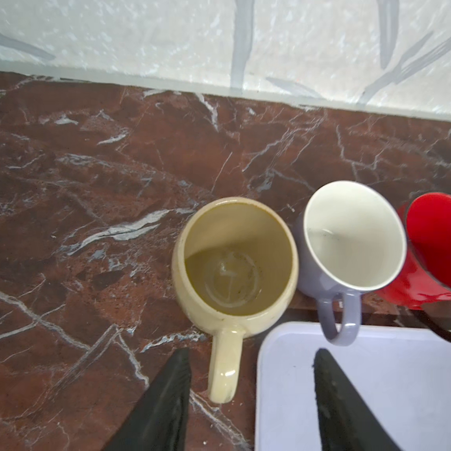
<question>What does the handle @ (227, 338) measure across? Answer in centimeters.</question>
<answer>about 1.9cm</answer>
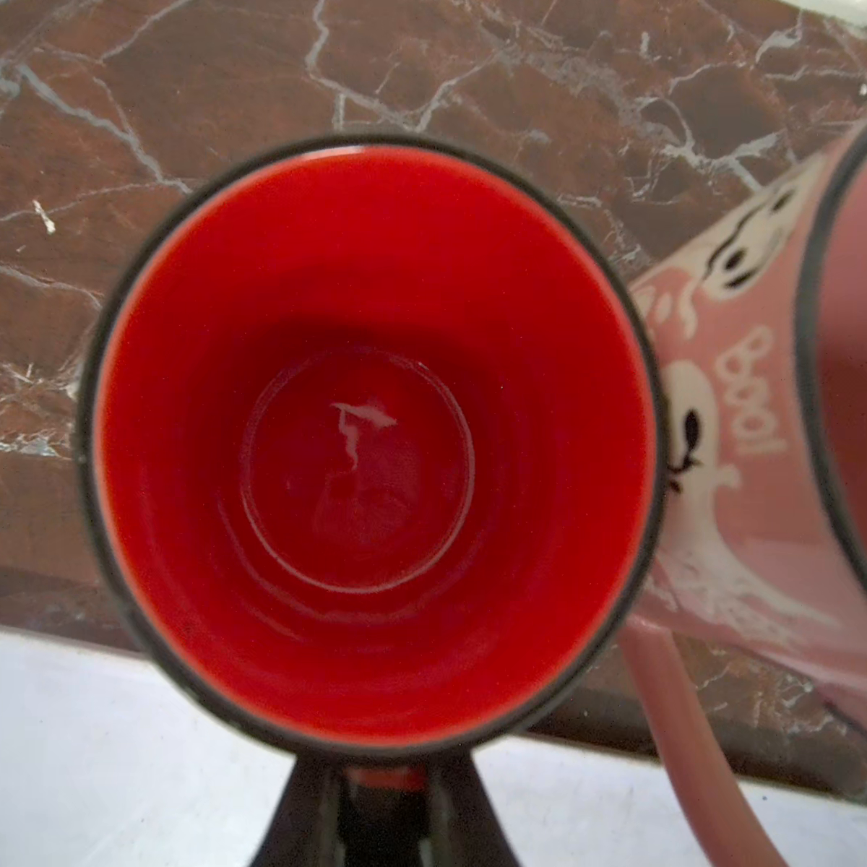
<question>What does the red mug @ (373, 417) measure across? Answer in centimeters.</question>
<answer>about 8.2cm</answer>
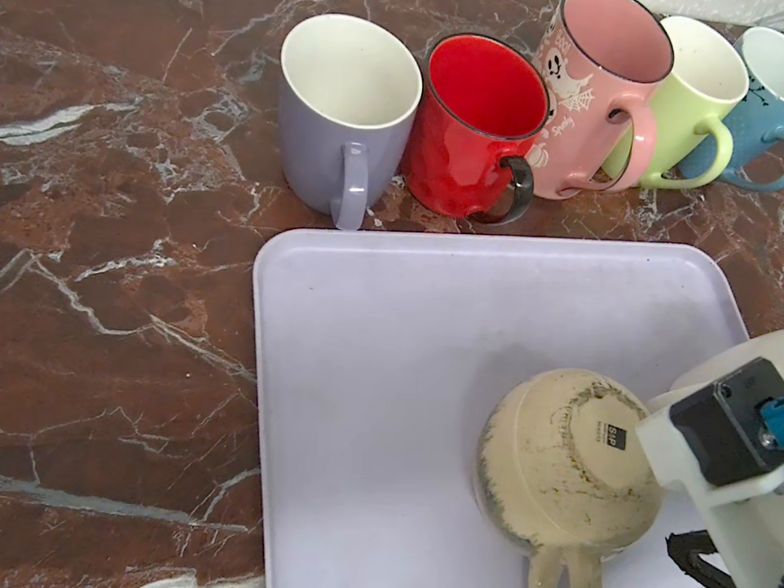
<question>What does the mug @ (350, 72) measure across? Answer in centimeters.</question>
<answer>about 7.7cm</answer>
